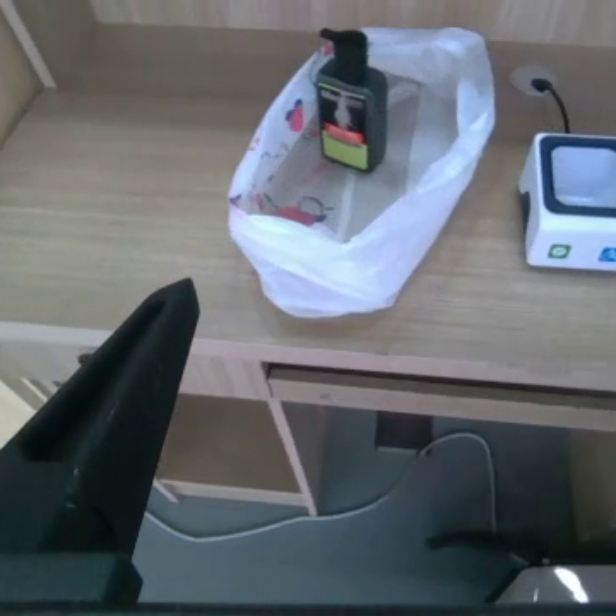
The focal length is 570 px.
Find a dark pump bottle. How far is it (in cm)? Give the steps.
Pixel: (351, 84)
Edges: (319, 100), (385, 100)
Size in the image = 385 − 319 = 66 px
Real size ≈ 6.3 cm
Depth = focal length × real size ÷ size in the image = 570 × 6.3 ÷ 66 = 54.4 cm
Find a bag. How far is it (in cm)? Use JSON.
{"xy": [310, 255], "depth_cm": 43.3}
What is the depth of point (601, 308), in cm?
50.5
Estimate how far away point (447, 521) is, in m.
1.102
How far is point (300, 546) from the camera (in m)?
1.081
